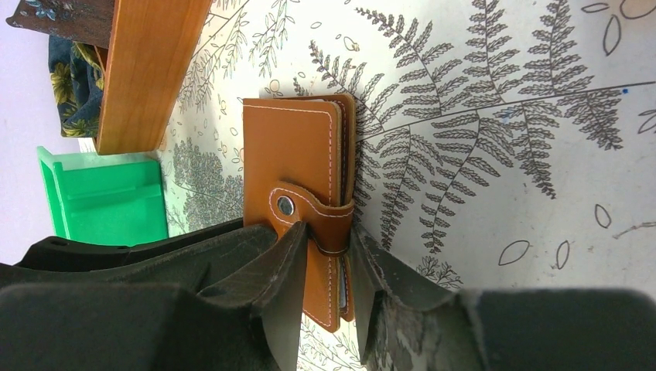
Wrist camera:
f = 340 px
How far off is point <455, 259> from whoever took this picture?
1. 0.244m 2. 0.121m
2. 0.121m
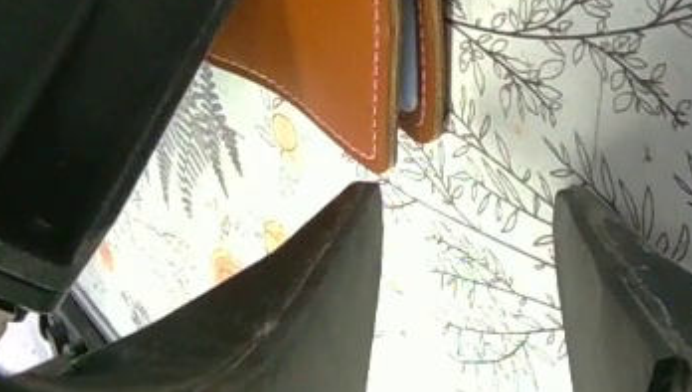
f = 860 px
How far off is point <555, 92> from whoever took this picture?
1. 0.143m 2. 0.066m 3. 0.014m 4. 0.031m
1. 0.143m
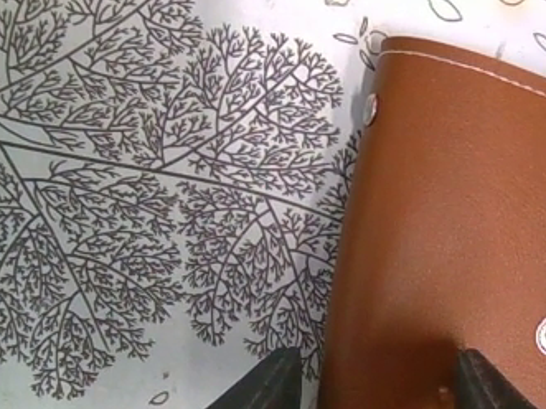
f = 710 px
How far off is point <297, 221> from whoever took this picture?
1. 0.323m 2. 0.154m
2. 0.154m
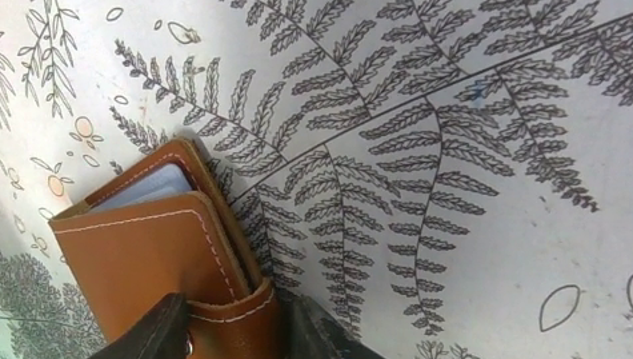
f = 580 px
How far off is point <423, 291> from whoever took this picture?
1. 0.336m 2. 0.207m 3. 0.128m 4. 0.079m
3. 0.128m
